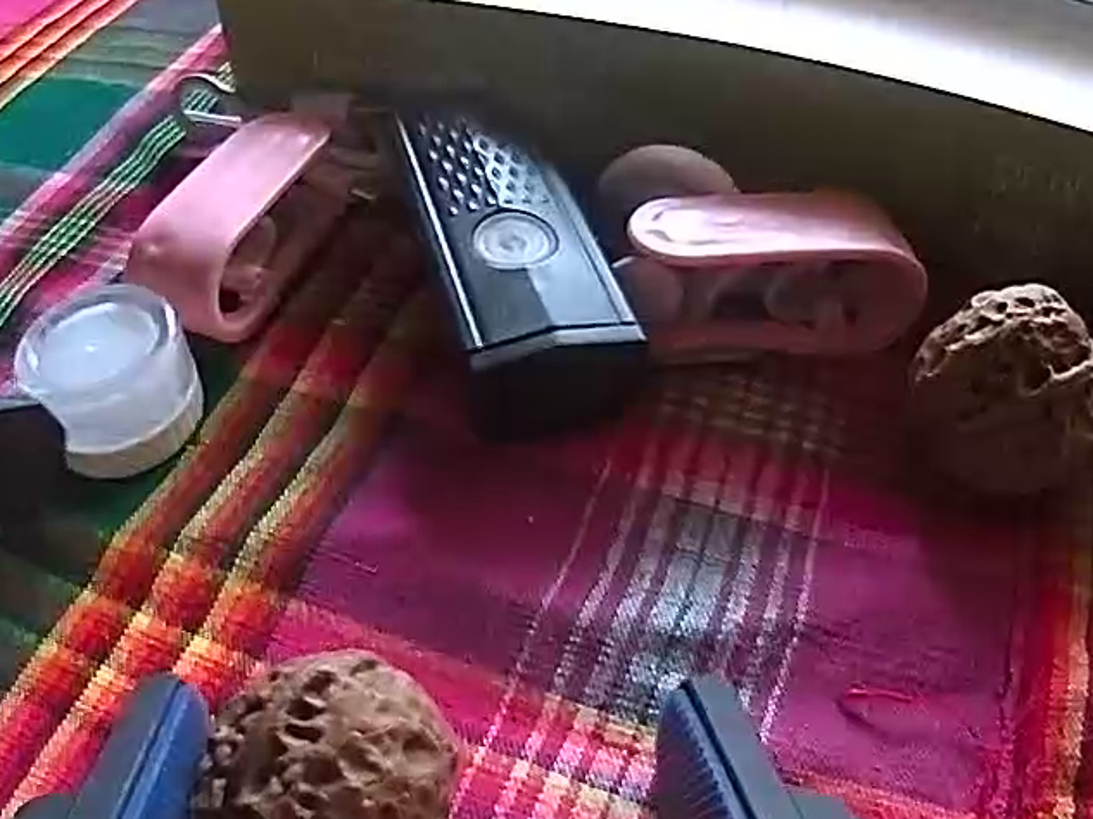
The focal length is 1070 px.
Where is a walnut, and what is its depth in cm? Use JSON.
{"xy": [328, 781], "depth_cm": 10.2}
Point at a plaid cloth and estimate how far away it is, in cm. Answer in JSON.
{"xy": [1078, 688], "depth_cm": 11.9}
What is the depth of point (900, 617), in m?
0.131
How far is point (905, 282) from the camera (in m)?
0.154
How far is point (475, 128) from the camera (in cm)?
17.8
